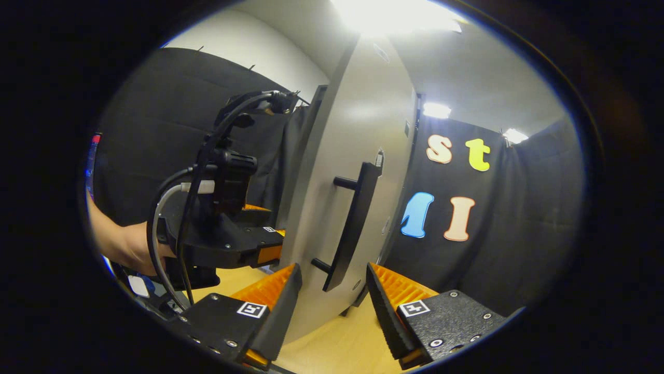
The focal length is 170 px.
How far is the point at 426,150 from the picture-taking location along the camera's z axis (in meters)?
0.945

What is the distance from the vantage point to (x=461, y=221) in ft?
2.430

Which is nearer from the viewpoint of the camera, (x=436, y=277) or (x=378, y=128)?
(x=378, y=128)

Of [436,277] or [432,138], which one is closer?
[436,277]

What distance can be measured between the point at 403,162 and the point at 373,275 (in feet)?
1.061

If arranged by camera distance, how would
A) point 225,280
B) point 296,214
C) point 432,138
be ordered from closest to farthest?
point 296,214 → point 225,280 → point 432,138

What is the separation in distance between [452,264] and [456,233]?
212mm

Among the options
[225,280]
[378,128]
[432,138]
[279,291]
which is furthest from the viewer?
[432,138]

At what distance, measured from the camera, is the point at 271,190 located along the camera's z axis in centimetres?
104.6

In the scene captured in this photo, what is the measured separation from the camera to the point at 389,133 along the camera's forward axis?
24.8 cm

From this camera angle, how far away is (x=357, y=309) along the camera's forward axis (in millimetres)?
520

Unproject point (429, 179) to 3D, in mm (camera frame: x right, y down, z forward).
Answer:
(579, -75, 880)

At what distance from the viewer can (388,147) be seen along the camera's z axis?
255mm

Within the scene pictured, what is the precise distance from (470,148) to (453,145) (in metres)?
0.142

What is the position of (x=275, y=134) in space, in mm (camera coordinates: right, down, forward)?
(-432, -479, 1120)

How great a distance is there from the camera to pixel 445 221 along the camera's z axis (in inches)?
30.75

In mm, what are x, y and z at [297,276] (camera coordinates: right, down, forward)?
(-31, 83, 123)

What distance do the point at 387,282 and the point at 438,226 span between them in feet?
2.974

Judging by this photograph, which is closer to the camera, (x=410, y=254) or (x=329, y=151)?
(x=329, y=151)

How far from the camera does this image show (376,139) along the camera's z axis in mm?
213

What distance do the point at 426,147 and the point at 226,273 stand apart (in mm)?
1412

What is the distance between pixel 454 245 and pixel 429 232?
0.646 feet

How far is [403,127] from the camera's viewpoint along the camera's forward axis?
0.314 m
